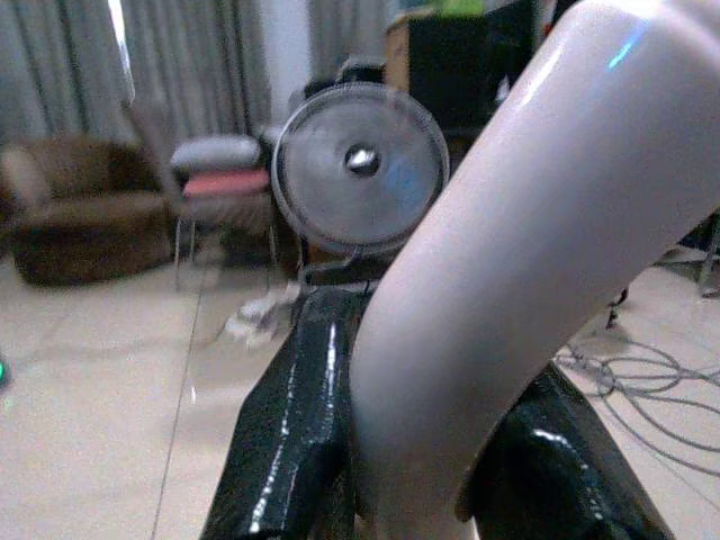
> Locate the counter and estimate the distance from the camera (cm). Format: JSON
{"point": null, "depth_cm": null}
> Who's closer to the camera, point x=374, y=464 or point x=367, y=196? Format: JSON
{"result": "point x=374, y=464"}
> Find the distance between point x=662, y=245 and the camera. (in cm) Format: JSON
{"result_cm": 6.6}
